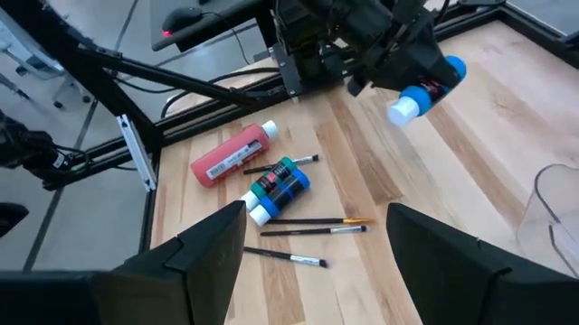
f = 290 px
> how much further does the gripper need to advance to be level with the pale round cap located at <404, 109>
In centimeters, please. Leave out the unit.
21.0
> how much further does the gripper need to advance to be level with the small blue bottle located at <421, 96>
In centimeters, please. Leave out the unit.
22.0
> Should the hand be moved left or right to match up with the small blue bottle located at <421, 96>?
right
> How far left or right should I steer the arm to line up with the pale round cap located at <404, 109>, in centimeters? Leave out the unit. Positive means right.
+10.9
